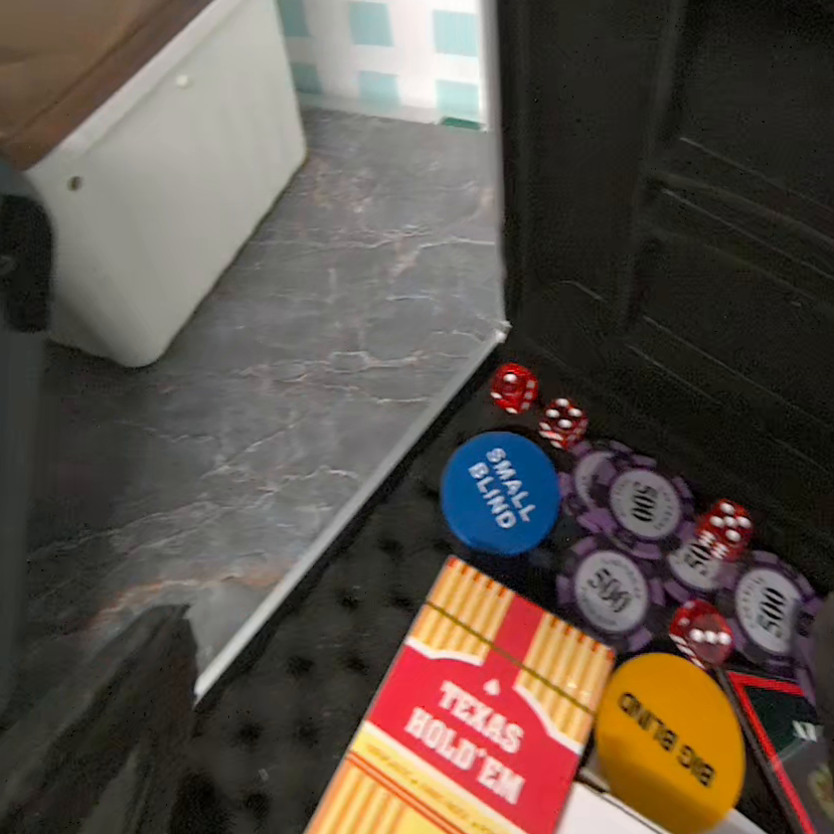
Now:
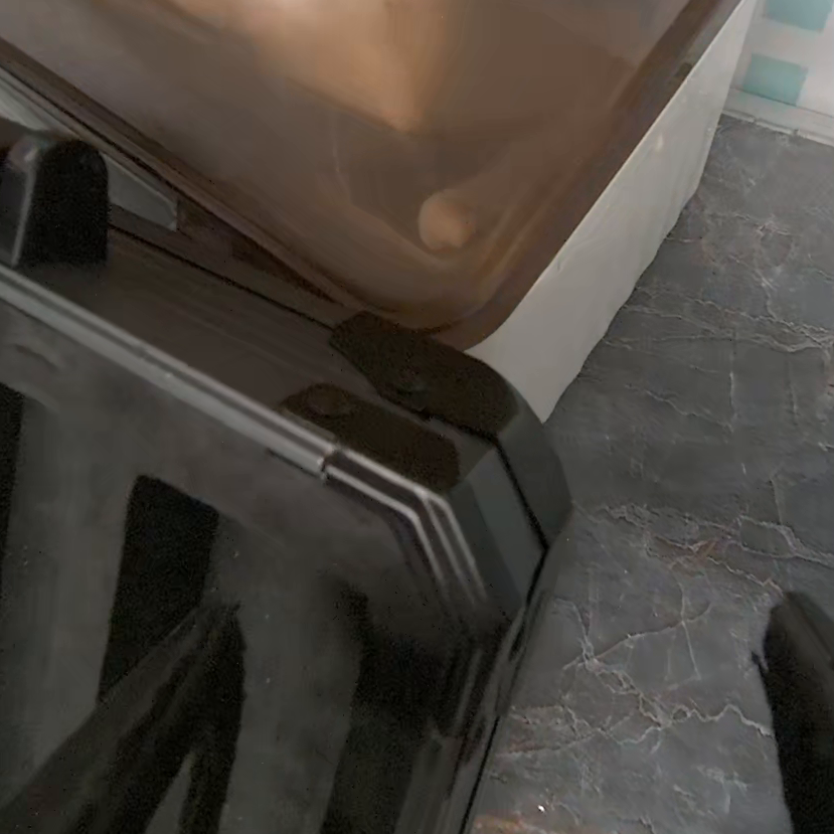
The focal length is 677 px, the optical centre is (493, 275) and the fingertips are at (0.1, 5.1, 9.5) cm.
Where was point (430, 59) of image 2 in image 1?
out of view
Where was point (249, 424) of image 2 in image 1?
out of view
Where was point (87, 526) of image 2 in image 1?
out of view
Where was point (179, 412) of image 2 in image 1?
out of view
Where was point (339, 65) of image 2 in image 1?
out of view
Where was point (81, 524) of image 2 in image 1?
out of view
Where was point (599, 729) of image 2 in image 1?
[226, 507]
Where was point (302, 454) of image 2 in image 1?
out of view
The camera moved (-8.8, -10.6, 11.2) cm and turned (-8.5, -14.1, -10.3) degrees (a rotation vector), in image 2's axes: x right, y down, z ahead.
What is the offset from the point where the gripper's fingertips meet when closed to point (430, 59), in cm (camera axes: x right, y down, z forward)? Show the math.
Match in image 1: out of view, so can't triangulate
Depth by eye ~ 10.5 cm
Right of the camera ~ -1.0 cm
Down from the camera ~ -3.1 cm
From the fingertips = (right, down, depth) - fingertips = (-1.0, -3.1, 10.5) - (0.1, 5.1, 9.5) = (-1.1, -8.2, 1.0) cm
Between the fingers? no
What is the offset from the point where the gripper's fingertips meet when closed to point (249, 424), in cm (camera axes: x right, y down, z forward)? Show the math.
Match in image 1: out of view, so can't triangulate
Depth by eye ~ 8.9 cm
Right of the camera ~ -3.2 cm
Down from the camera ~ 1.8 cm
From the fingertips = (right, down, depth) - fingertips = (-3.2, 1.8, 8.9) - (0.1, 5.1, 9.5) = (-3.3, -3.3, -0.6) cm
Between the fingers? no
